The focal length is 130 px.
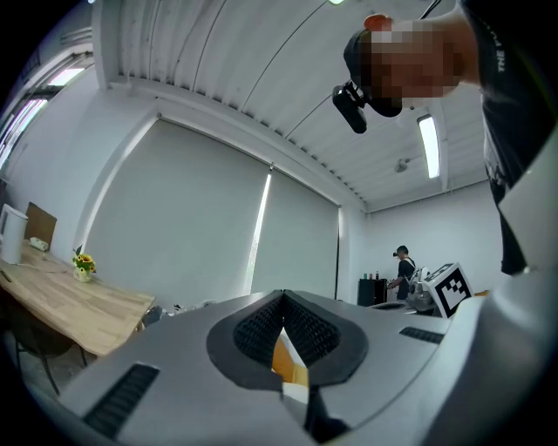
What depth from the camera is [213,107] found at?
118.9 centimetres

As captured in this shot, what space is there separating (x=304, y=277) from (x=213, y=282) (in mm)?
1200

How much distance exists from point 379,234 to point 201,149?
12.153 feet

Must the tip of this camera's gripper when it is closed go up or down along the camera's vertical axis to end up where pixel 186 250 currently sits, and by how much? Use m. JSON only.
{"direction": "down", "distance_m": 0.207}

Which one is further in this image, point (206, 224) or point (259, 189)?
point (259, 189)

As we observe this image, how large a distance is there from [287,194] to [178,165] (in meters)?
1.442

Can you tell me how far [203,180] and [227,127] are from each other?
0.775 metres

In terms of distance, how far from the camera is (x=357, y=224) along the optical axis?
2663 millimetres

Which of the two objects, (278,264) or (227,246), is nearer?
(227,246)

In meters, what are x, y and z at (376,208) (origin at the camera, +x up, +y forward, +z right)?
(0.357, 2.771, 2.296)

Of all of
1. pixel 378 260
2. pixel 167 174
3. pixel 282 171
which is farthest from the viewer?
pixel 378 260

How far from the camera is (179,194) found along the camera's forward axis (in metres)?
1.128

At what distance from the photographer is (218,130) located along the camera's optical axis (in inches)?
53.56

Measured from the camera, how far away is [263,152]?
166.7cm

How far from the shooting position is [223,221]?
53.51 inches

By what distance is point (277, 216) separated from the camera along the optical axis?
5.690 ft

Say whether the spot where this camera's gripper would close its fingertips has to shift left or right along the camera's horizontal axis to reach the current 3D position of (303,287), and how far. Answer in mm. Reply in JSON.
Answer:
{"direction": "right", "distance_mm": 314}

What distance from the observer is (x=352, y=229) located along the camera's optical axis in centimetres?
246.2

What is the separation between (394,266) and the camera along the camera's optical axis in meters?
2.203

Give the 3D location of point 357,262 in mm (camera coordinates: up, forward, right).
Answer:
(-777, 2334, 1497)

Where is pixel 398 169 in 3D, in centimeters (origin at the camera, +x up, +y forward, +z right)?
(74.4, 137.5, 161.8)

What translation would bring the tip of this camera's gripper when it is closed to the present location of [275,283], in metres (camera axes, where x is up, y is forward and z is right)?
(-0.673, 1.392, -0.080)

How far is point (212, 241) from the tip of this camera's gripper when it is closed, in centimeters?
135.4

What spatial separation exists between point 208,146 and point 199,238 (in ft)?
3.687

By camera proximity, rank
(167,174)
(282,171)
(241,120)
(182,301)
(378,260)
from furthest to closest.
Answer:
(378,260) → (282,171) → (241,120) → (167,174) → (182,301)

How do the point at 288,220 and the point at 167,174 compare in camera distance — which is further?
the point at 288,220

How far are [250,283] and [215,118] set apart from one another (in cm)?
204.3
